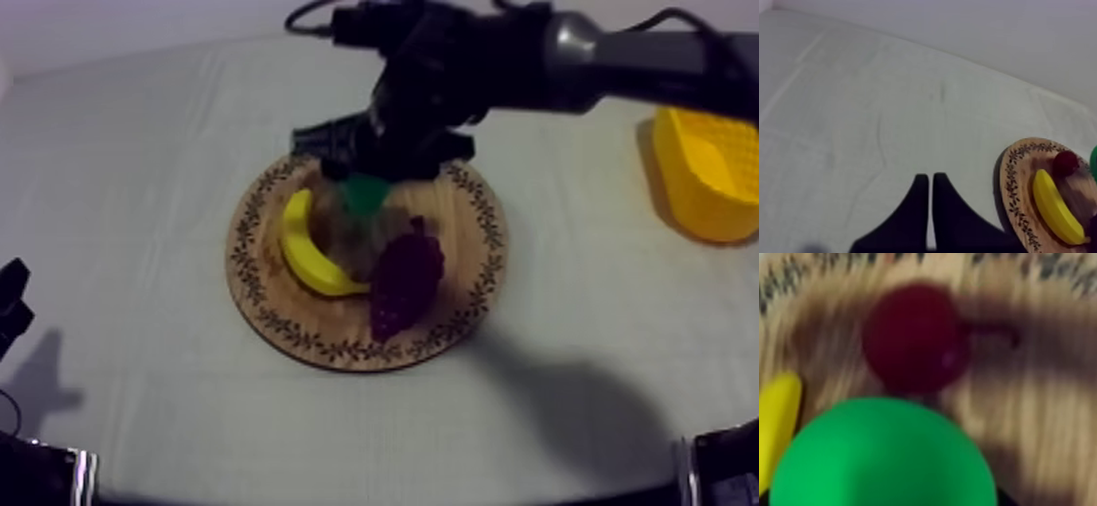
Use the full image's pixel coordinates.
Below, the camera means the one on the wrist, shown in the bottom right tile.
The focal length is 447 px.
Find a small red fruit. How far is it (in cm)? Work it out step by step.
Position in the image: (915, 338)
Edge pixels: (906, 286), (959, 377)
Span in the image = sqrt((959 - 906)^2 + (377 - 286)^2) = 105 px
Actual span: about 4.5 cm
Depth = focal length * actual span / span in the image = 447 * 4.5 / 105 = 19.2 cm
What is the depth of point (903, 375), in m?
0.191
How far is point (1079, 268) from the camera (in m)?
0.200
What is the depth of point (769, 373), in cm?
23.3
